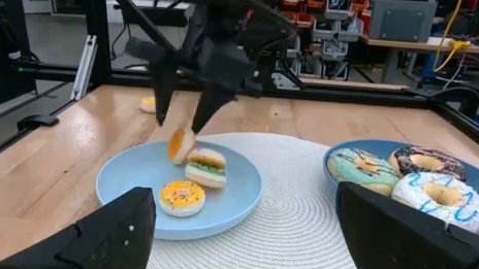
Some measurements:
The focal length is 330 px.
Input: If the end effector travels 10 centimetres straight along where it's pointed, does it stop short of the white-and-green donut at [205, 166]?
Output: Yes.
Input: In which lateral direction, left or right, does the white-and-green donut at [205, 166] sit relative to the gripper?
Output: Left.
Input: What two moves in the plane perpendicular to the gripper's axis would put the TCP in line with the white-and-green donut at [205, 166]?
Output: 2.1 centimetres to the left, 10.8 centimetres down.
